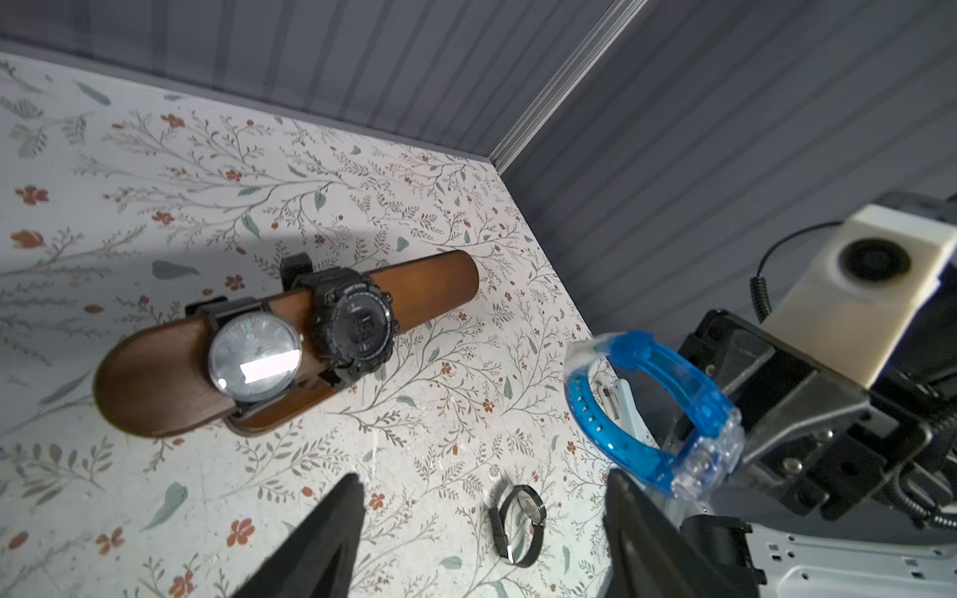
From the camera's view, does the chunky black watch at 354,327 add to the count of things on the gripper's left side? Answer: Yes.
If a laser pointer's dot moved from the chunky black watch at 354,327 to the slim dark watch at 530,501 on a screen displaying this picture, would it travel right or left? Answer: Right.
